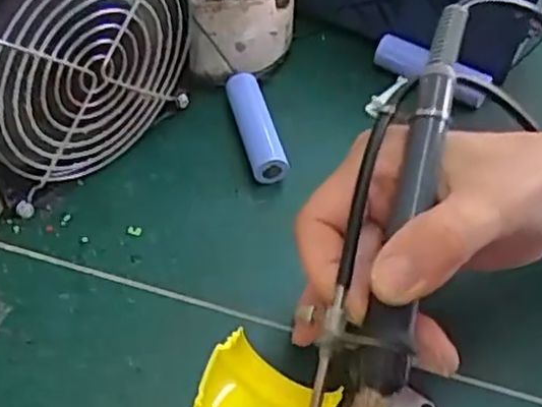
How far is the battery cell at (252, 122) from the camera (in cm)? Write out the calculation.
Endpoints: (238, 73), (275, 183)
Real span ≈ 6.1 cm
Apparent span = √((275 − 238)² + (183 − 73)²) = 116 px
Focal length ≈ 710 px
Depth = focal length × real span / apparent span = 710 × 6.1 / 116 = 37.3 cm
